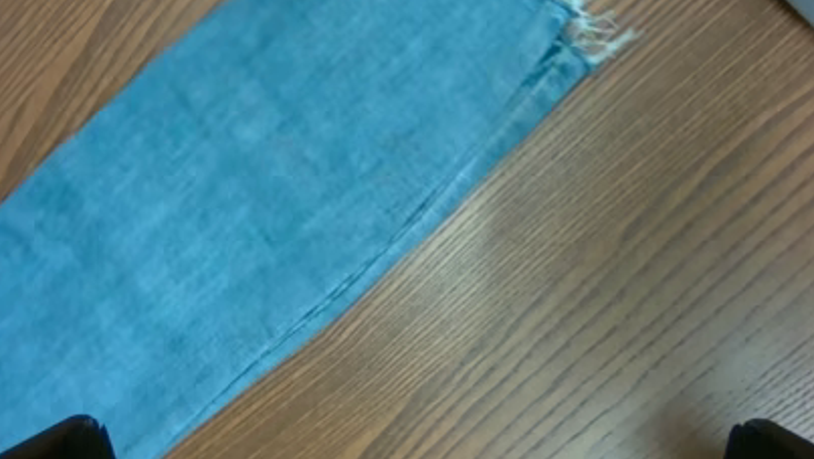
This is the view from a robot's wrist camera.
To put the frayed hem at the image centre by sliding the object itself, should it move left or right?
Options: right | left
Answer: left
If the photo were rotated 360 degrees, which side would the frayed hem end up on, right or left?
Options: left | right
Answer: right
